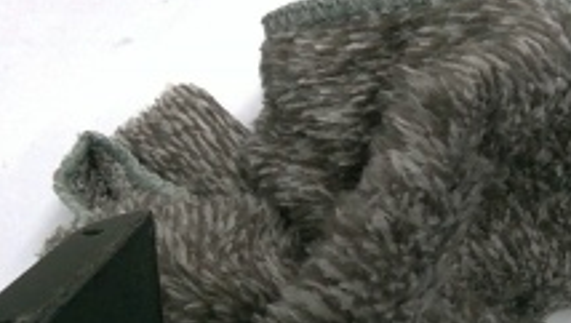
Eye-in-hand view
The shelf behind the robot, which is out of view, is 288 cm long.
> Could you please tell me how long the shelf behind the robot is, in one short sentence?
The shelf behind the robot is 288 cm long.
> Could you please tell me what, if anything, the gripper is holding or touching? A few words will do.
Possibly touching the fluffy fabric
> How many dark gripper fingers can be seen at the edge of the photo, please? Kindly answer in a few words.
Just one
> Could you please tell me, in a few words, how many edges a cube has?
Twelve edges
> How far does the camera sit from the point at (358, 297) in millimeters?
75 mm
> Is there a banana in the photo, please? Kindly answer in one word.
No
